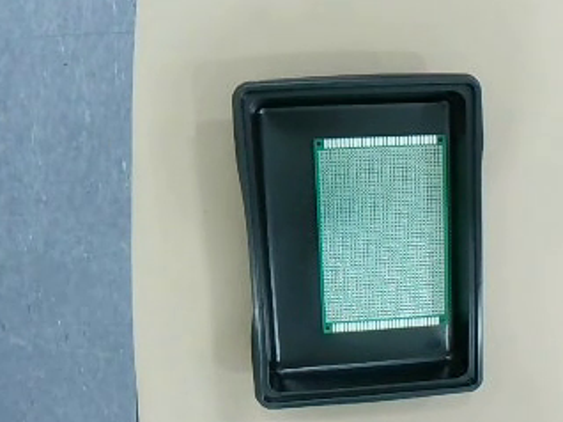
If the green board near x=381, y=187 were shoved to the left across the picture, would it head toward the edge or the middle?

The middle.

Was the camera aimed too far right to have the green board near x=381, y=187 centred?

No.

